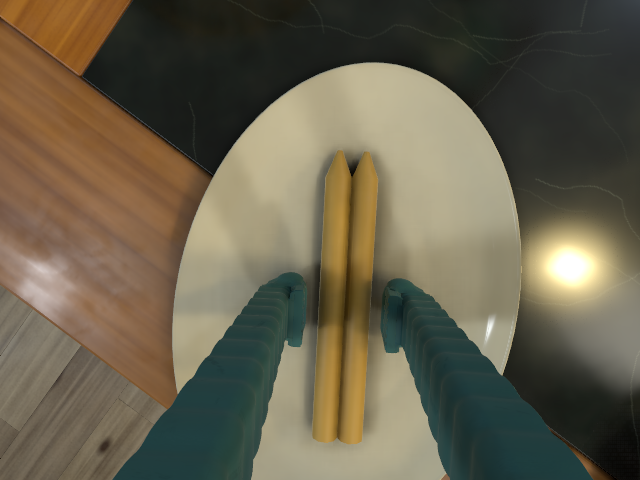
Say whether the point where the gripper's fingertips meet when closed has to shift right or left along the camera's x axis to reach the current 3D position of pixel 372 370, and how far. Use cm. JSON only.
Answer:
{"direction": "right", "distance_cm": 2.4}

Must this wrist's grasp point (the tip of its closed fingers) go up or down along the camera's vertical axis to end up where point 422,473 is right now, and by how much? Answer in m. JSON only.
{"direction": "down", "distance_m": 0.127}

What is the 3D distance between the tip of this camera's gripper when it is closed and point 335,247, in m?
0.046

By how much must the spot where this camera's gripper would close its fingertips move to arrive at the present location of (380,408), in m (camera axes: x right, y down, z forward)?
(0.031, 0.083, 0.028)

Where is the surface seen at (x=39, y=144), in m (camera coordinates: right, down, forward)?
(-0.226, -0.077, 0.331)

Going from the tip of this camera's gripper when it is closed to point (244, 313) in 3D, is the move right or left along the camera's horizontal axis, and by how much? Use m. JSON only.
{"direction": "left", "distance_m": 0.056}

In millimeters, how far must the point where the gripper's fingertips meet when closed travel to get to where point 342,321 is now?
16

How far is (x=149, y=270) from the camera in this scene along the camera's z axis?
13.16 inches

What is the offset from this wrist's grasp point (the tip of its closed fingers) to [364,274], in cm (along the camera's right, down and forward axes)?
(1.5, -2.5, 0.4)

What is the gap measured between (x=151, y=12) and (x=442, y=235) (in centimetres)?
28.5

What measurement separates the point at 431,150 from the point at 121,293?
0.889ft

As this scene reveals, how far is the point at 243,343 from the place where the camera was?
0.533ft

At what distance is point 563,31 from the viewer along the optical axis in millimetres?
309

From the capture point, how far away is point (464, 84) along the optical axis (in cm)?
31.4

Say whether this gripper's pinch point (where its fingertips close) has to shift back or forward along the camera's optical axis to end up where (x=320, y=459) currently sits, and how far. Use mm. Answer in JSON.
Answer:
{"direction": "forward", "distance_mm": 29}

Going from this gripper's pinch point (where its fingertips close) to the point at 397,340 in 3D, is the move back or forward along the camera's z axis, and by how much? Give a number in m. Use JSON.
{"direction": "back", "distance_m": 0.034}

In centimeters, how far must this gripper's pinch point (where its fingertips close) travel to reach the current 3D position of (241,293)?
8.3

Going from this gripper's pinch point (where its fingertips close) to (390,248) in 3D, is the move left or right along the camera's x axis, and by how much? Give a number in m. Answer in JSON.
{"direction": "right", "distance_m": 0.037}

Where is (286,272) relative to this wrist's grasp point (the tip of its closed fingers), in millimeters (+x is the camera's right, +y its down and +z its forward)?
(-44, -25, 25)

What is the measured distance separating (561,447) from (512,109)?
0.277 meters
